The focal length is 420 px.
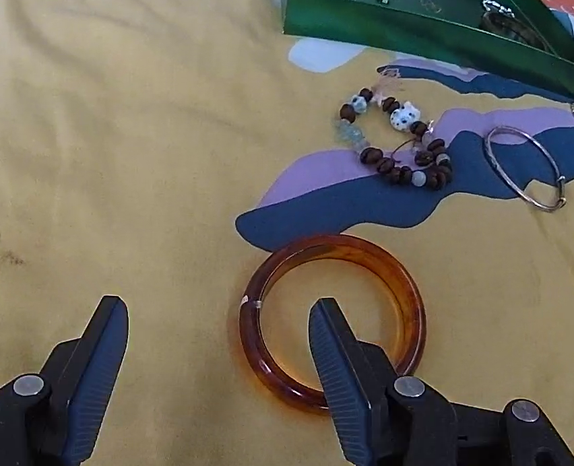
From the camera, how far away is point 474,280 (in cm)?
18.5

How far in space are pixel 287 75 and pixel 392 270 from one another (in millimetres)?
136

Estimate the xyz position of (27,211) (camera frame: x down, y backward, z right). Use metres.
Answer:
(-0.008, -0.166, -0.120)

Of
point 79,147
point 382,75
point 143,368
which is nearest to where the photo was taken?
point 143,368

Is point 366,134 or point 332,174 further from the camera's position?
point 366,134

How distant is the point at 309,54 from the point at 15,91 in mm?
191

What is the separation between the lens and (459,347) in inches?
6.60

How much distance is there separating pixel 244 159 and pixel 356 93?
0.287 feet

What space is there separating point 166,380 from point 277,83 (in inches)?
6.95

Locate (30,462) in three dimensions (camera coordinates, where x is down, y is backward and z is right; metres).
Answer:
(0.040, -0.052, -0.040)

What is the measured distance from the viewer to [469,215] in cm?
20.3

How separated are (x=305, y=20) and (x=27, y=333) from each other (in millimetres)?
251

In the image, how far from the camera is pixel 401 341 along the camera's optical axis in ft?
0.55

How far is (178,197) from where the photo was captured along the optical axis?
0.19 metres

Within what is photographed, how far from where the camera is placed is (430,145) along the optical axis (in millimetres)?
219

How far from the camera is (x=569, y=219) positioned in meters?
0.22

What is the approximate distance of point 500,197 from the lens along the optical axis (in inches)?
8.48

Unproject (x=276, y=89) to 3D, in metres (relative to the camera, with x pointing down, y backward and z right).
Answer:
(-0.083, -0.233, -0.005)

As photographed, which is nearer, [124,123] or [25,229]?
[25,229]

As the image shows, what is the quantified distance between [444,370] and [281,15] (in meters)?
0.26

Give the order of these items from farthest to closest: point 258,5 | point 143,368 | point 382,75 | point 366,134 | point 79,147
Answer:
point 258,5 → point 382,75 → point 366,134 → point 79,147 → point 143,368

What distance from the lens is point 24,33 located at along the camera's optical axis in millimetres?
235

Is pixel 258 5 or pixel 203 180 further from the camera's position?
pixel 258 5
